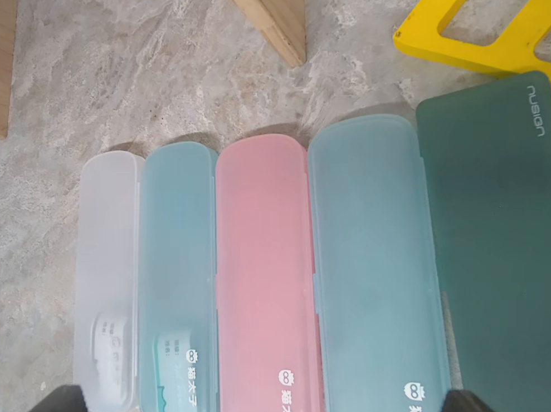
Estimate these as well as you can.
How big is the sideways gap from the hand to the dark green case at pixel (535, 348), and which way?
Options: 14.2 centimetres left | 14.2 centimetres right
-> 14.2 centimetres right
I'd like the distance from the camera to the dark green case.
Options: 3.9 centimetres | 6.7 centimetres | 11.5 centimetres | 19.6 centimetres
-> 19.6 centimetres
